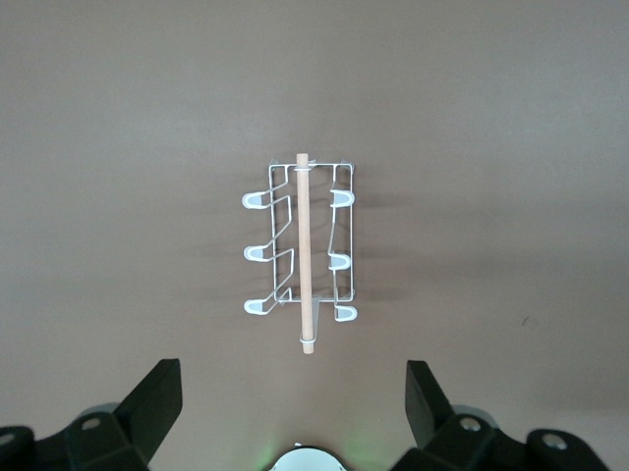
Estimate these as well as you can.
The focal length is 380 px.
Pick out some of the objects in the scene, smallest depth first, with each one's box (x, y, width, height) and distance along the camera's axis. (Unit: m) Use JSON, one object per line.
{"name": "wooden dowel", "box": [297, 153, 17, 201], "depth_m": 0.440}
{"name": "white wire rack", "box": [242, 161, 116, 190], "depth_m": 0.476}

